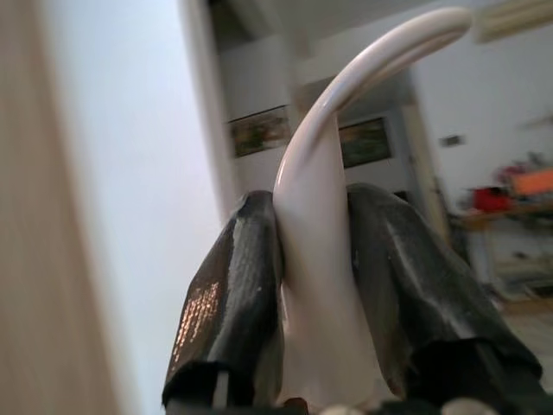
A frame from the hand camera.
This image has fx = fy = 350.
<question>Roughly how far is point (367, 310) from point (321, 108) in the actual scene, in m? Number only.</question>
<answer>0.044</answer>
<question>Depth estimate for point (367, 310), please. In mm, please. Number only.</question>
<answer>72</answer>
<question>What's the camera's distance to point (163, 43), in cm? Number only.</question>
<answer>97.2</answer>
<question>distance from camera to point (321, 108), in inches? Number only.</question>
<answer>3.0</answer>
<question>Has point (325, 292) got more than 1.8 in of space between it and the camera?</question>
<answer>Yes.</answer>
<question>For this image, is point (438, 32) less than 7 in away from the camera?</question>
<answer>Yes.</answer>
